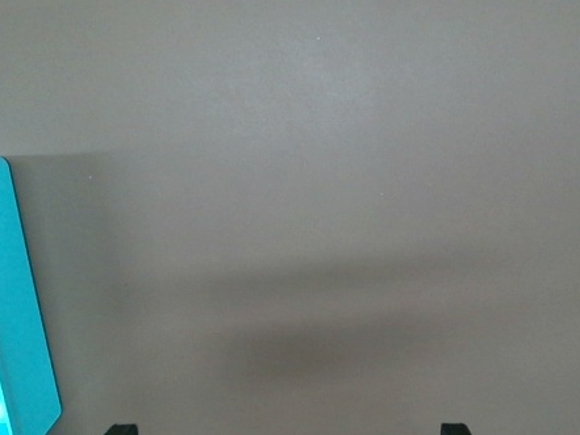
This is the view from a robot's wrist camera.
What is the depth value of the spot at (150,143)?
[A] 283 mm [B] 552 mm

[B]

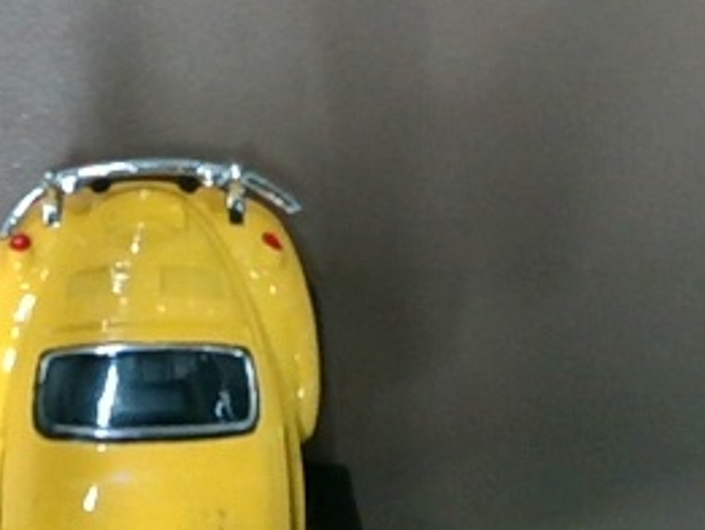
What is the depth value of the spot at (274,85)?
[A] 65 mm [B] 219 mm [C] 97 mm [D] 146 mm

[D]

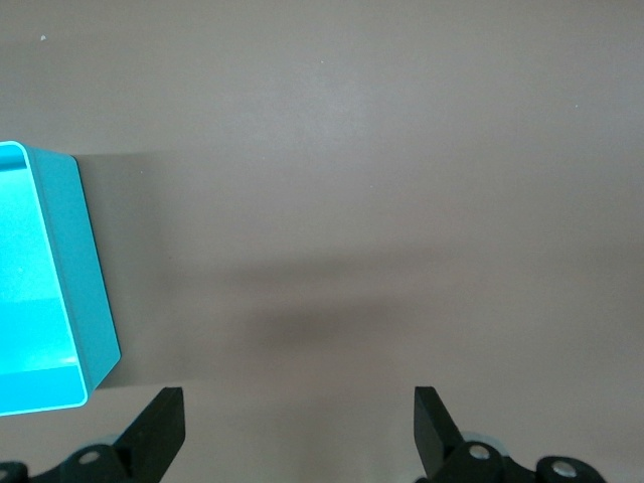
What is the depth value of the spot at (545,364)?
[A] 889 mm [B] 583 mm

[B]

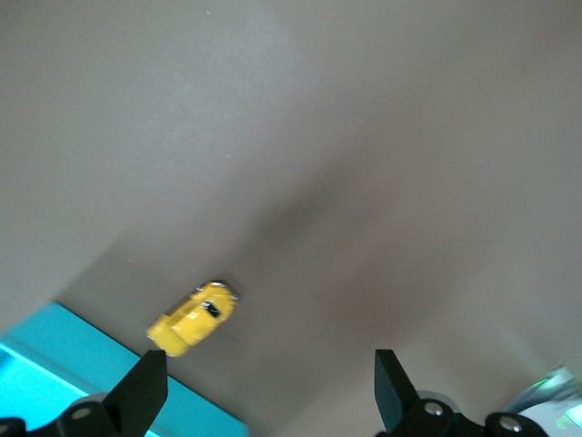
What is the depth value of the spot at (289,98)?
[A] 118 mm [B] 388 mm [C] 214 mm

[B]

